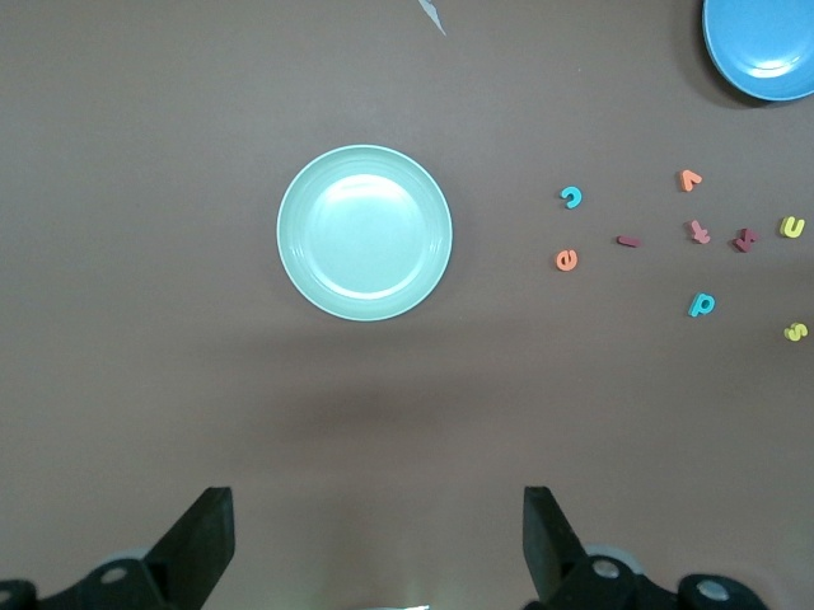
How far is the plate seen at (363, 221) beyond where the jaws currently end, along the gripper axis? around 42.4 centimeters
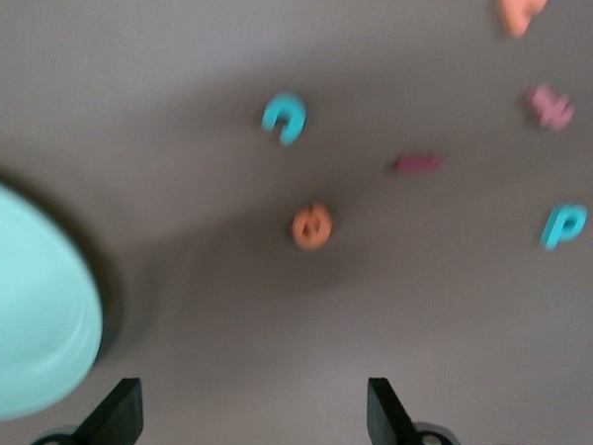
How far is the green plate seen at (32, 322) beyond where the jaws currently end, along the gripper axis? around 11.3 centimeters
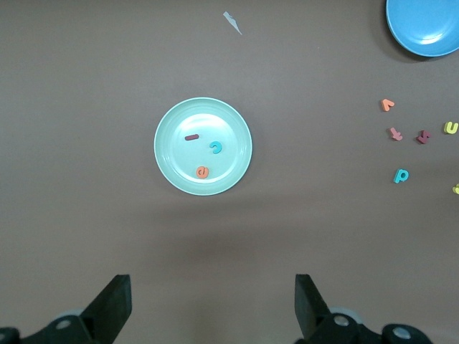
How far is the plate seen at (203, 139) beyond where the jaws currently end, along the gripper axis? around 42.6 centimeters
